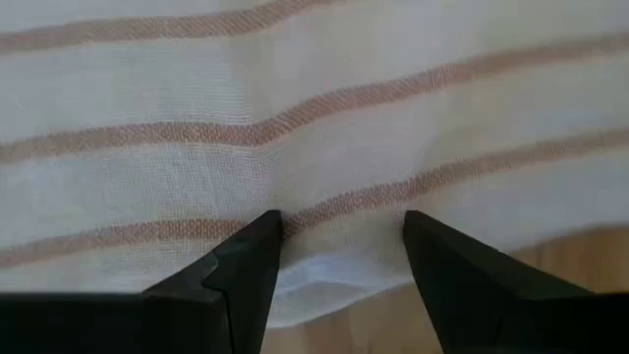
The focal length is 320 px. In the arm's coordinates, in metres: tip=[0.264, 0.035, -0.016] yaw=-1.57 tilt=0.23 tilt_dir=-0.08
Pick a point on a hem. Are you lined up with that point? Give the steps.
Hem: at (324, 280)
Spot straight below the gripper: (344, 231)
Error right in the picture ~ -0.006 m
Error up in the picture ~ -0.016 m
Picture right, in the arm's axes = (cos(yaw), sin(yaw)) = (cos(-1.57), sin(-1.57)) = (0.001, -1.000)
Picture up, in the arm's axes = (-sin(yaw), cos(yaw)) = (1.000, 0.001)
Move = error right * picture right + error up * picture up = -0.006 * (0.001, -1.000) + (-0.016) * (1.000, 0.001) = (-0.016, 0.006) m
New position = tip + move = (0.264, 0.035) + (-0.016, 0.006) = (0.248, 0.041) m
Length of the move = sqrt((-0.016)**2 + 0.006**2) = 0.017 m
Lined up (within 0.02 m)? 0.017 < 0.02, so yes
